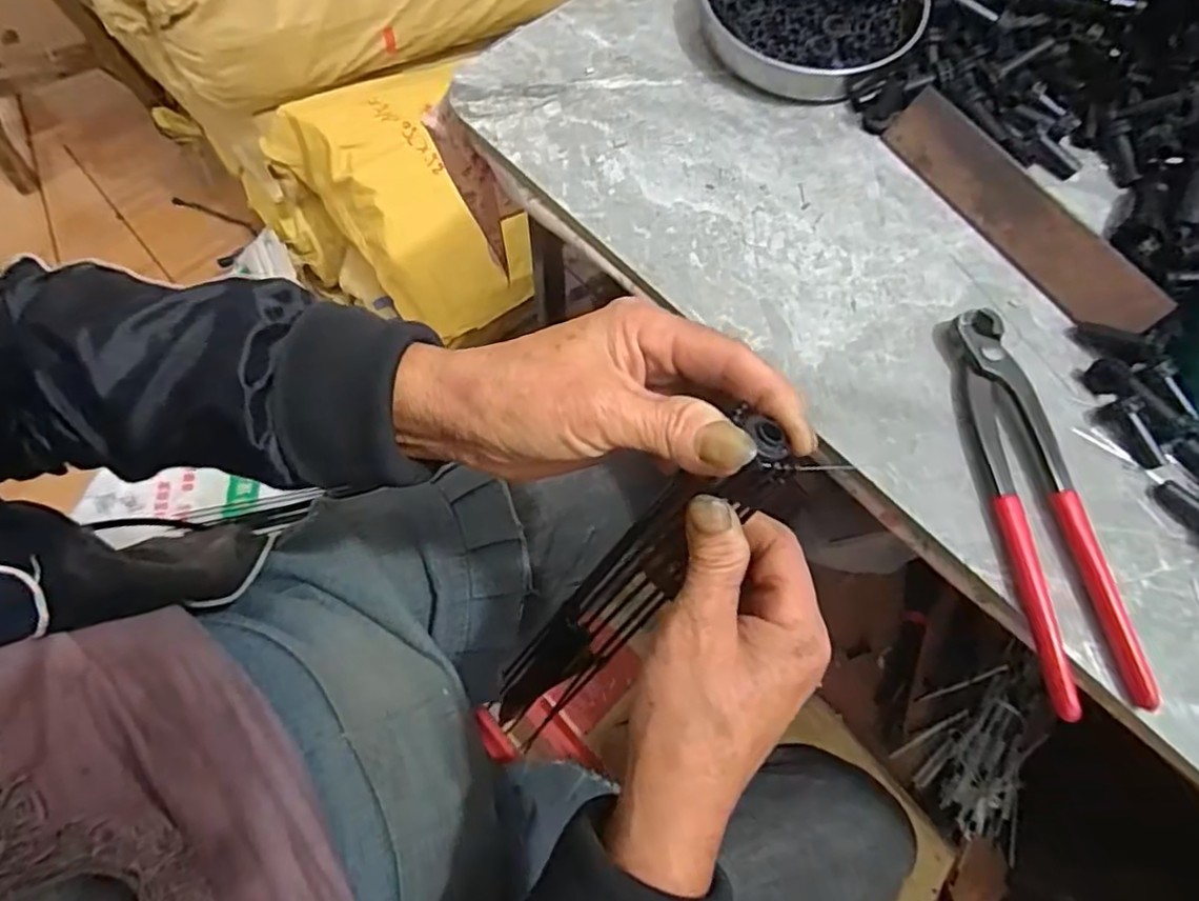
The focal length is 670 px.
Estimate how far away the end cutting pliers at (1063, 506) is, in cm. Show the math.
Edge pixels: (967, 311), (1154, 711)
True span across the line of sight: about 21.8 cm
Span in the image = sqrt((1154 - 967)^2 + (711 - 311)^2) = 442 px
Distance = focal length * true span / span in the image = 670 * 21.8 / 442 = 33.0 cm
